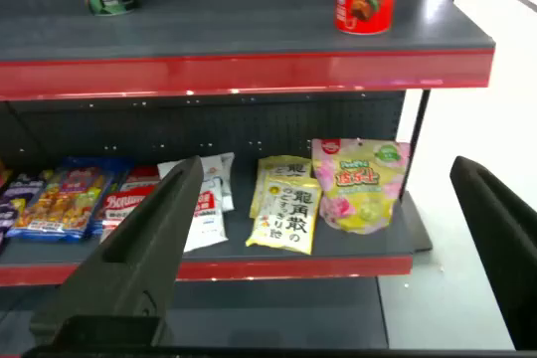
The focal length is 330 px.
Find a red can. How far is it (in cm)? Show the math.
Position in the image: (364, 15)
Edges: (336, 17), (391, 17)
Size in pixels = 391 - 336 = 55 px
Real size ≈ 6.0 cm
Depth = focal length * real size / size in pixels = 330 * 6.0 / 55 = 36.0 cm
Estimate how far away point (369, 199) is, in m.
0.638
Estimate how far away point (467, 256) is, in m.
1.228
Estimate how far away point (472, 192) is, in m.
0.112
